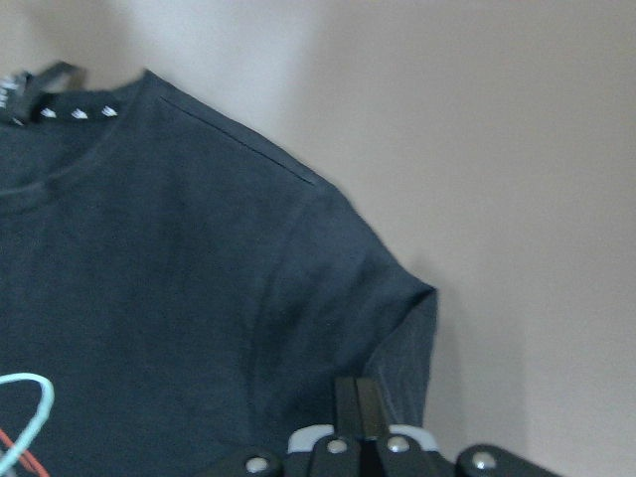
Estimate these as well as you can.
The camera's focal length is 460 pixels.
From where the camera sits, does the spot at pixel (x=366, y=293) lie nearer than the spot at pixel (x=10, y=68)? Answer: yes
Quick one: the spot at pixel (x=397, y=246) or the spot at pixel (x=143, y=50), which is farther out from the camera? Answer: The spot at pixel (x=143, y=50) lies farther out.
I'd like to know which is nearer the camera: the spot at pixel (x=422, y=272) or the spot at pixel (x=79, y=85). Answer: Pretty sure it's the spot at pixel (x=422, y=272).
